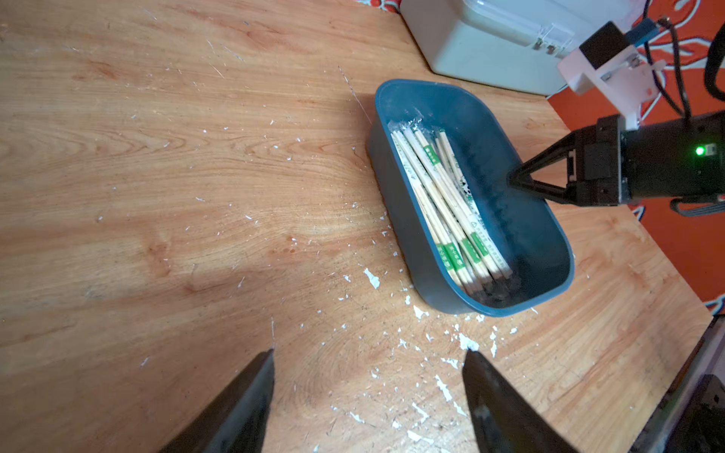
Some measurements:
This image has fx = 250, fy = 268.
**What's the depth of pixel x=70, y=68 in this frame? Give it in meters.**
Approximately 0.219 m.

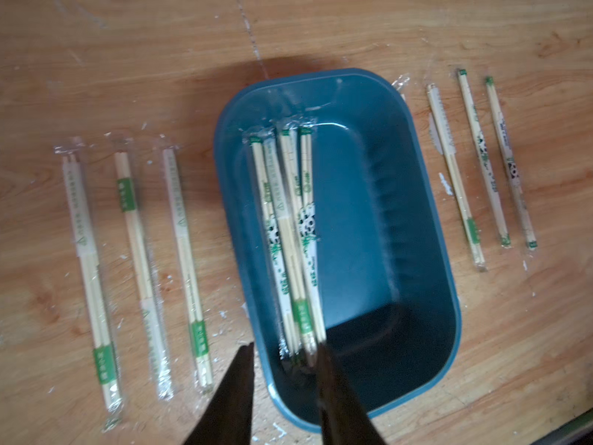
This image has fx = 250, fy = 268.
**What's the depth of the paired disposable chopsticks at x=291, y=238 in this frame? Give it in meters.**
Approximately 0.235 m.

